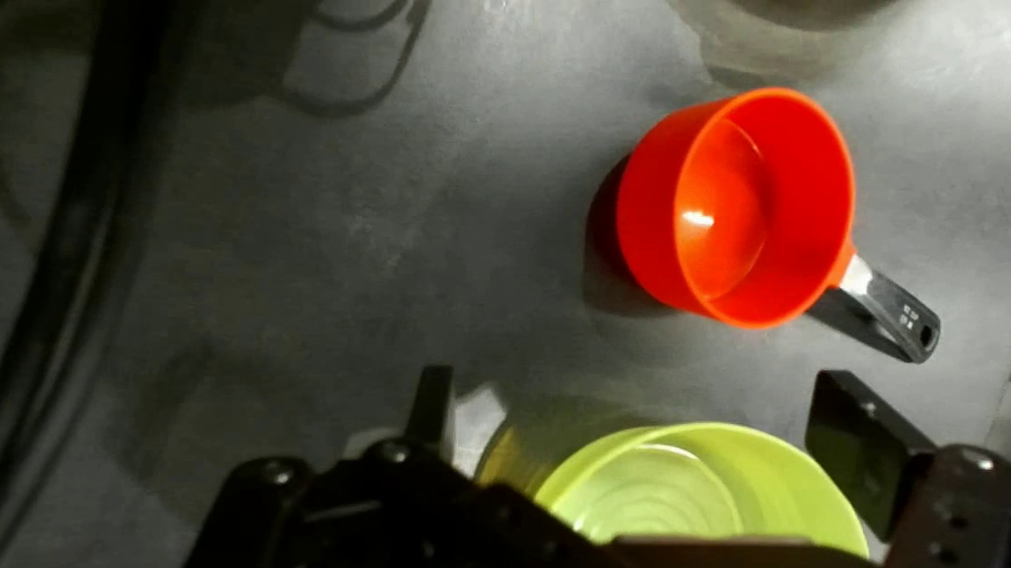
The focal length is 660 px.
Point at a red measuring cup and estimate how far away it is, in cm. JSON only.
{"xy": [735, 194], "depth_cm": 24.4}
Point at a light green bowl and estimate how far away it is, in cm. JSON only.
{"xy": [707, 480], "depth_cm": 25.4}
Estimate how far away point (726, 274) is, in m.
0.248
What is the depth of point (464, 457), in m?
0.239
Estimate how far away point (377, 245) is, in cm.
23.0
